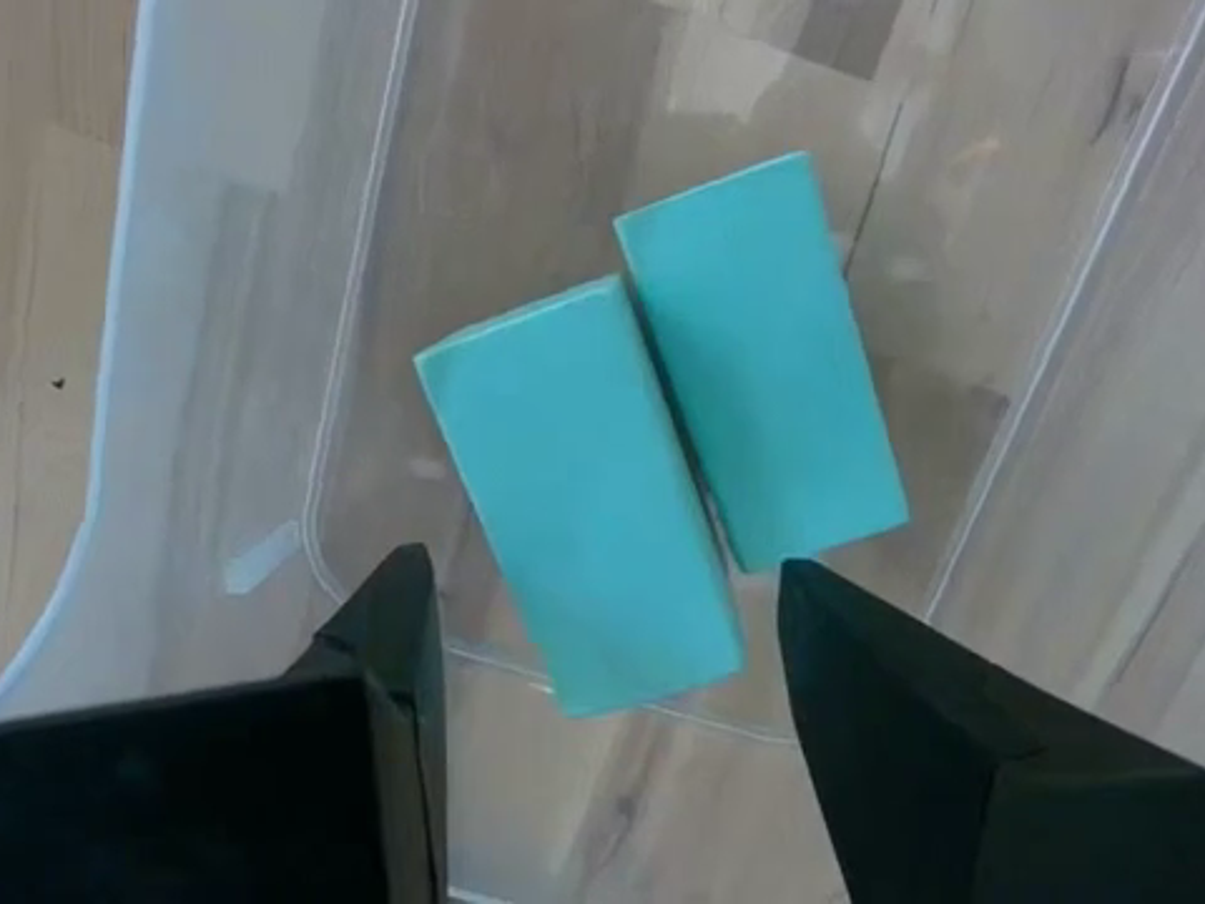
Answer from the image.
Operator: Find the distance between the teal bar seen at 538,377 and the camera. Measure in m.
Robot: It's roughly 0.108 m from the lens.
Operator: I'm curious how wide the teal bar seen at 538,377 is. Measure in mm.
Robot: 29 mm or so.
